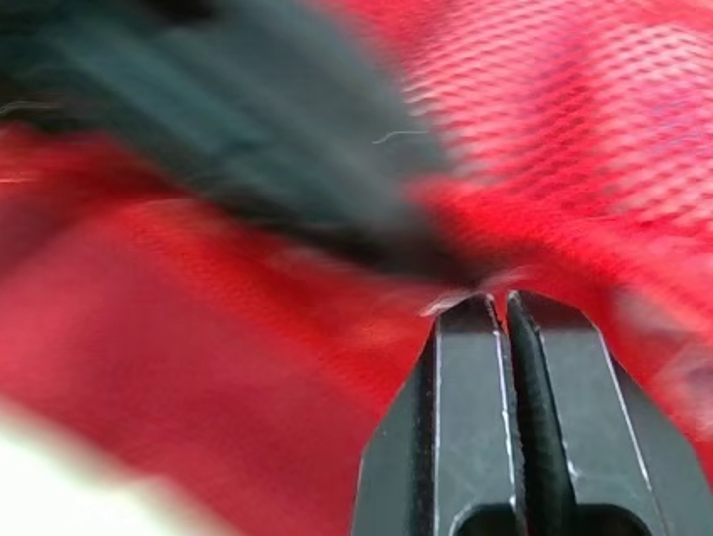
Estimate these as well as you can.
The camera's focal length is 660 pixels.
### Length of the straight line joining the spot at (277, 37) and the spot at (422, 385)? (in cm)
My estimate is 6.1 cm.

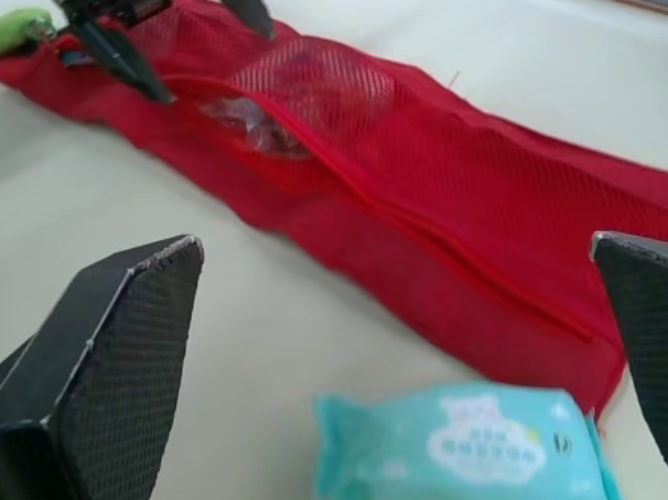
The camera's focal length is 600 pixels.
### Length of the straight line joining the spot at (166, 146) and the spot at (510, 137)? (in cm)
My estimate is 20.7 cm.

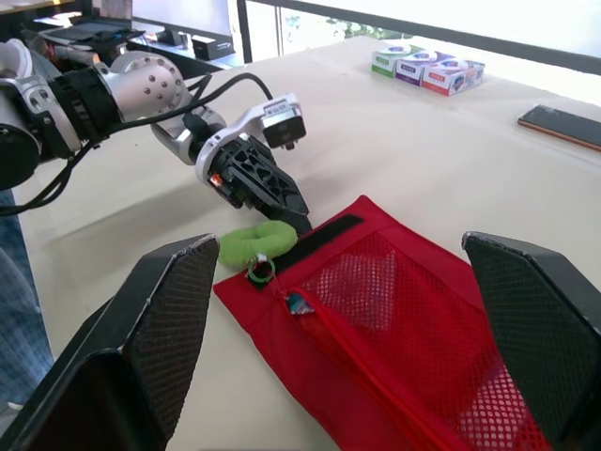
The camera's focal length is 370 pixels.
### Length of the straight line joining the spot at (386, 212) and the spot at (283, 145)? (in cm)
My estimate is 12.3 cm.

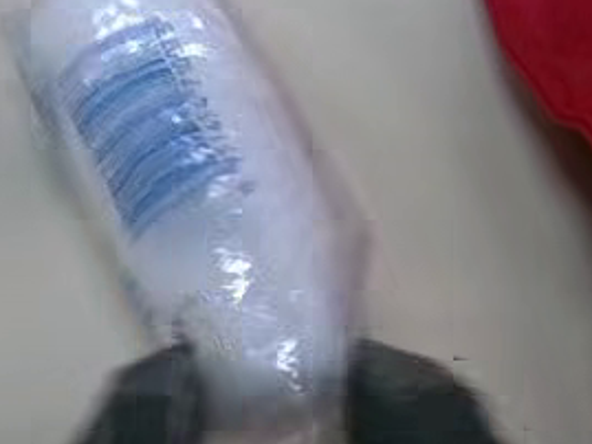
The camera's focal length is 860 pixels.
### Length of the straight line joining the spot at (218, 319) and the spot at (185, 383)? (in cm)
My estimate is 1.1 cm.

